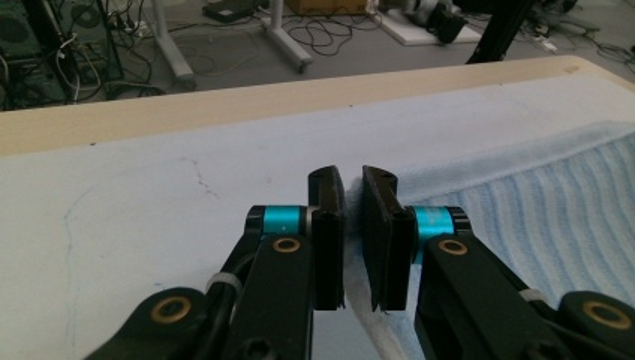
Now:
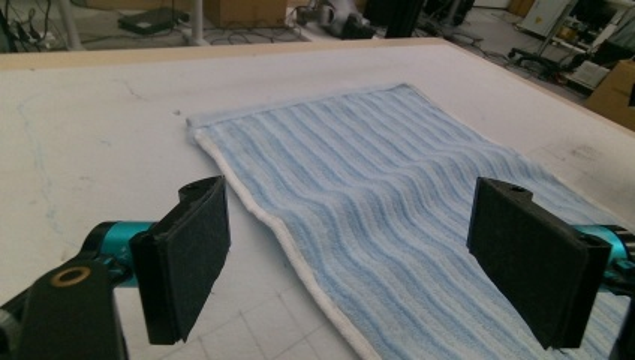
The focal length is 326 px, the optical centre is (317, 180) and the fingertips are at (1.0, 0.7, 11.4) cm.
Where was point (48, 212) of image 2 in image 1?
out of view
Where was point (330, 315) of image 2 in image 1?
out of view
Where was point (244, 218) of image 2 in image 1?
out of view
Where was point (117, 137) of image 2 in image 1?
[175, 270]
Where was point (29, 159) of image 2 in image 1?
[61, 320]
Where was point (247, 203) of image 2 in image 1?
out of view
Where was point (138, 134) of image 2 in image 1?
[202, 264]
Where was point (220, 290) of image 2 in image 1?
out of view
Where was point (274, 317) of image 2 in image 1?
out of view
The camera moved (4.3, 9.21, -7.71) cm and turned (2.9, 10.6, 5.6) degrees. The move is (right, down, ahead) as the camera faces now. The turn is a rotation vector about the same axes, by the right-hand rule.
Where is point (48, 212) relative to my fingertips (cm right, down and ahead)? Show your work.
Same point in image 1: out of view, so can't triangulate
Depth ≈ 16.8 cm
Right of the camera = (x − centre x) × depth ÷ focal length = (48 − 317) × 16.8 ÷ 326 = -13.9 cm
Down from the camera = (y − centre y) × depth ÷ focal length = (212 − 180) × 16.8 ÷ 326 = 1.6 cm
From the fingertips = (right, down, depth) − fingertips = (-13.9, 1.6, 16.8) − (1.0, 0.7, 11.4) = (-14.9, 0.9, 5.4) cm
Would closing now pinch that exact spot? no
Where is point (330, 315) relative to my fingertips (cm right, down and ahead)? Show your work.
Same point in image 1: out of view, so can't triangulate
Depth ≈ 15.7 cm
Right of the camera = (x − centre x) × depth ÷ focal length = (330 − 317) × 15.7 ÷ 326 = 0.6 cm
Down from the camera = (y − centre y) × depth ÷ focal length = (315 − 180) × 15.7 ÷ 326 = 6.5 cm
From the fingertips = (right, down, depth) − fingertips = (0.6, 6.5, 15.7) − (1.0, 0.7, 11.4) = (-0.4, 5.8, 4.3) cm
Would closing now pinch that exact spot? no
